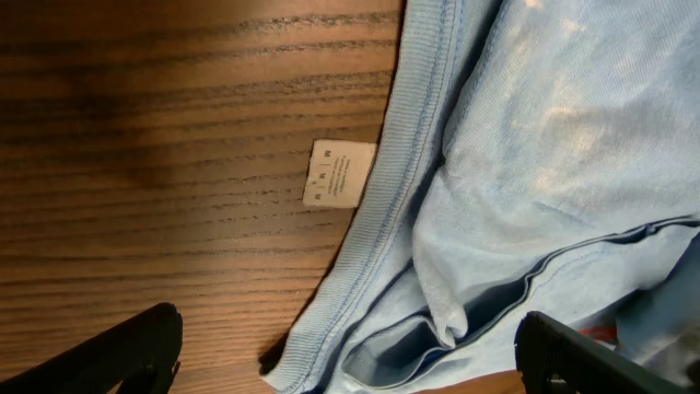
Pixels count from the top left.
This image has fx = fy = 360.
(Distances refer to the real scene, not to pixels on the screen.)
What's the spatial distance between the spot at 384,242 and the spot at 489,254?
5.1 cm.
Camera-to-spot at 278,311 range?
16.0 cm.
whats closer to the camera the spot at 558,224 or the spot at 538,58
The spot at 538,58.
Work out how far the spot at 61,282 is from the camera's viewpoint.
12.1 cm.
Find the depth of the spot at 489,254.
16.1 cm.
